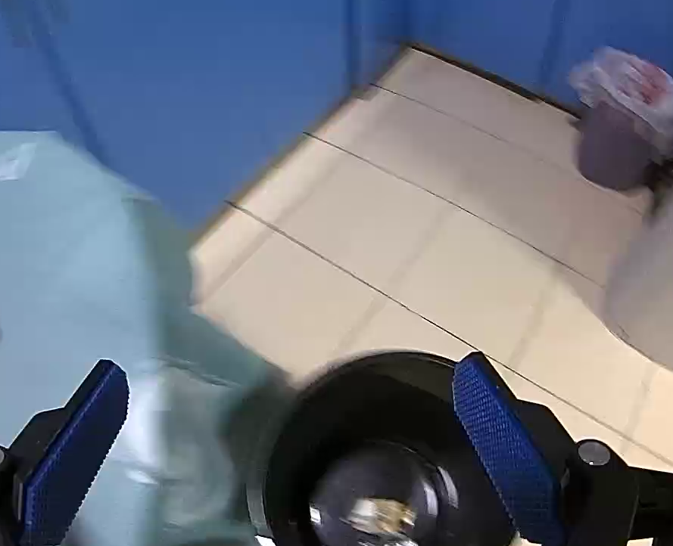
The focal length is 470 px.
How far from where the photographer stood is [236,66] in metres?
0.816

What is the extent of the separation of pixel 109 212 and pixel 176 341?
107mm

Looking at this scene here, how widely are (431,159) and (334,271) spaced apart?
0.415 metres

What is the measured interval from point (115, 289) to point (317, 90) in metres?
0.969

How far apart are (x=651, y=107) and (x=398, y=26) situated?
2.562 feet

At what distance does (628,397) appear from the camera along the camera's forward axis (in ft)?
2.606

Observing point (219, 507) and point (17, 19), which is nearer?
point (219, 507)

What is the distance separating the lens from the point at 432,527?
49.8cm

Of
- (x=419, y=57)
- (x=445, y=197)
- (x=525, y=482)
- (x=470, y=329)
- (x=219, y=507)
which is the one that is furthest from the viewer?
(x=419, y=57)

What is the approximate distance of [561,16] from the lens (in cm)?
101.1

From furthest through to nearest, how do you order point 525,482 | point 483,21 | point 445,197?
point 483,21 > point 445,197 > point 525,482

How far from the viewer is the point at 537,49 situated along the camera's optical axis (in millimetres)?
1138

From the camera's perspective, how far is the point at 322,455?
0.532m

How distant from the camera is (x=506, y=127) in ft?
3.998

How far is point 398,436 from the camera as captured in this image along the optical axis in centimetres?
54.4

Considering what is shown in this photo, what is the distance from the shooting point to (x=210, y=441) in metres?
0.319

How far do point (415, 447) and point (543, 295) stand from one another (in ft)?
1.781

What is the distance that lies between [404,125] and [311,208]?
0.386 metres

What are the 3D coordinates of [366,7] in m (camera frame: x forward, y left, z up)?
(1.054, -0.089, 0.675)

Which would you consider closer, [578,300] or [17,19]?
[17,19]

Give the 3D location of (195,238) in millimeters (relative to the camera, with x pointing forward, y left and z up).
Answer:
(996, 311, 74)

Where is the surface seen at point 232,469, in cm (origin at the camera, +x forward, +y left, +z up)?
(34.1, 7.9, -15.8)

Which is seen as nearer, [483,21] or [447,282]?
[447,282]
